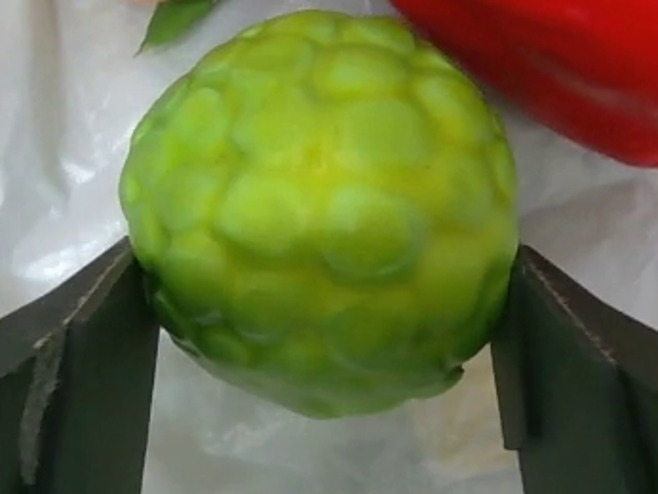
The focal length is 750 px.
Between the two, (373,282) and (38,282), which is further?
(38,282)

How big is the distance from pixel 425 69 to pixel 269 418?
98 mm

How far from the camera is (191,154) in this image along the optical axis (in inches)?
4.59

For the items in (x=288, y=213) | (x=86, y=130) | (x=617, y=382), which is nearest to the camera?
(x=617, y=382)

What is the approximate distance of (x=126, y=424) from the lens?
0.115 m

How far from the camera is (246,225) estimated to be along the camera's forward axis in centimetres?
10.9

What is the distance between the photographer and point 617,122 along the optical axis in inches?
5.15

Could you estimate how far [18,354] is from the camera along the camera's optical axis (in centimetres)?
9.1

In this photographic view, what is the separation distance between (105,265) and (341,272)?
42mm

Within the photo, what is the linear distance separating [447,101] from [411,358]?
4.0 centimetres

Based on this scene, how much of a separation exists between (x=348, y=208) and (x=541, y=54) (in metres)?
0.047

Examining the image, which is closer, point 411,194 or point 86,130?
point 411,194

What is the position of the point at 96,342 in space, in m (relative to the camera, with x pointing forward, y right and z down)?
(0.102, -0.031, 0.013)

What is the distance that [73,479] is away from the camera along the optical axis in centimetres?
9.4

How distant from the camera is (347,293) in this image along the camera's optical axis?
109 mm

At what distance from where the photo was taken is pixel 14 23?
7.04 inches

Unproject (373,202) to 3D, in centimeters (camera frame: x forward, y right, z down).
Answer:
(10.7, 0.6, -0.6)

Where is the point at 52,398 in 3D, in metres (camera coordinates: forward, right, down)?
(0.087, -0.031, 0.017)

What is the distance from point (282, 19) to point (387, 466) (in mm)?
108

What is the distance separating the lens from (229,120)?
115 millimetres

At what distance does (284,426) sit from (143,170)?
82mm

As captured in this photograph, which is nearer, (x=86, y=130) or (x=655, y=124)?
(x=655, y=124)

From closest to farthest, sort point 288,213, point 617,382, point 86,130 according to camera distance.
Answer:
1. point 617,382
2. point 288,213
3. point 86,130
